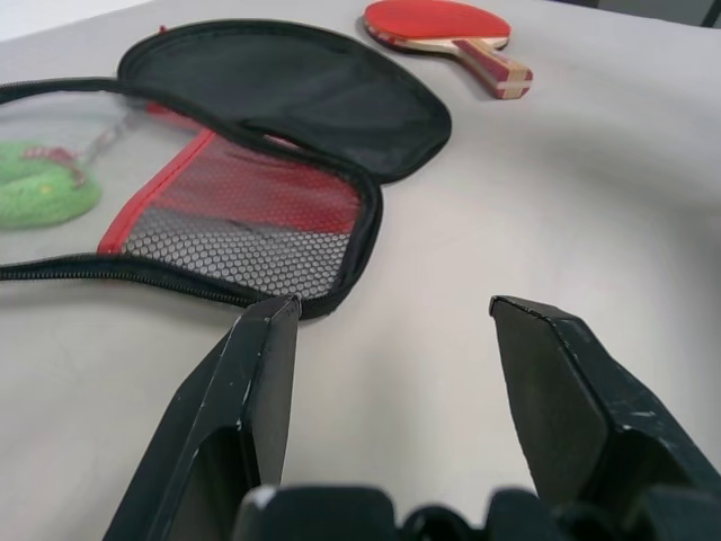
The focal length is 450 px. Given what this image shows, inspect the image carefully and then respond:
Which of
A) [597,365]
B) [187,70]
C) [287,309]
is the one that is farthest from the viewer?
[187,70]

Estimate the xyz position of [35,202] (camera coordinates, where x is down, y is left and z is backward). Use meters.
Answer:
(-0.038, 0.169, -0.230)

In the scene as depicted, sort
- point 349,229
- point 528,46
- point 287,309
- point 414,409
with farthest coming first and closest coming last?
point 528,46 > point 349,229 > point 414,409 > point 287,309

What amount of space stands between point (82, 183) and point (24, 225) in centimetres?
3.9

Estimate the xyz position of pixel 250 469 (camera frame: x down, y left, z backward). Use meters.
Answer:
(0.028, 0.016, -0.064)

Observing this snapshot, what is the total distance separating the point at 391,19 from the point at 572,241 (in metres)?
0.343

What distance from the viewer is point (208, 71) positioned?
1.174 ft

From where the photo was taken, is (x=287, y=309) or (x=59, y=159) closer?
(x=287, y=309)

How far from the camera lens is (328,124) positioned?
0.310 metres

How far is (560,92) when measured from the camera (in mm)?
387

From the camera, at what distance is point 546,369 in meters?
0.076

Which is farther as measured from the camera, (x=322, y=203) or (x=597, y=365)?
(x=322, y=203)

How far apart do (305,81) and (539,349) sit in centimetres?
33.7

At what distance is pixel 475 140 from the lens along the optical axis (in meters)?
0.319

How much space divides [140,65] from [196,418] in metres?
0.380

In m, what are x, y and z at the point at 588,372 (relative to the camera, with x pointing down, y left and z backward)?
(0.015, -0.035, -0.067)

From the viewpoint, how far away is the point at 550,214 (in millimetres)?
261

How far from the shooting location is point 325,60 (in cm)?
39.5

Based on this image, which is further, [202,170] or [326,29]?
[326,29]

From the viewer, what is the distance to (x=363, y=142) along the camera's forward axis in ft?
0.970

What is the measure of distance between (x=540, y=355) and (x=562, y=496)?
2.3 cm

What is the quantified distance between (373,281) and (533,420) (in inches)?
5.38

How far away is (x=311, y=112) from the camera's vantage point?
1.058 ft
